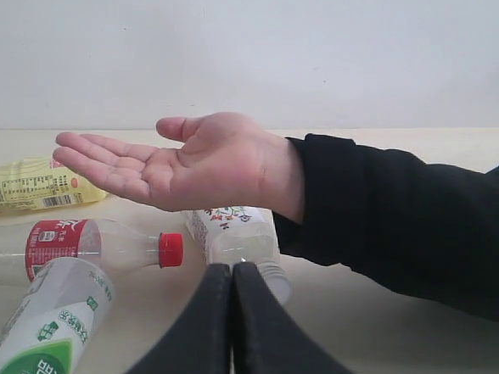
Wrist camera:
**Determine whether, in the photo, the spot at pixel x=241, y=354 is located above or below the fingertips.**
Below

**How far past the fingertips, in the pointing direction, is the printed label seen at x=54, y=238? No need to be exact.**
Approx. 0.21 m

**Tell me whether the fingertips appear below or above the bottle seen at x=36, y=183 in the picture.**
Below

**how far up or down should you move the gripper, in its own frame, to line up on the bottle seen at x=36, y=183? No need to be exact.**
0.10 m down

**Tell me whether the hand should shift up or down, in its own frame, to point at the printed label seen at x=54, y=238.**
Down

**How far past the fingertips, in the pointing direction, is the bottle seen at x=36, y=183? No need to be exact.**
Approx. 0.34 m

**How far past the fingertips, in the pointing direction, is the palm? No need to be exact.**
Approx. 0.14 m

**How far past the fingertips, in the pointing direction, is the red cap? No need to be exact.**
Approx. 0.22 m

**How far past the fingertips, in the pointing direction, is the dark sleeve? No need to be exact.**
Approx. 0.12 m

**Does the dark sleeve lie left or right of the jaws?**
Right

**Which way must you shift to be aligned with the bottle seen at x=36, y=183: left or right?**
Left

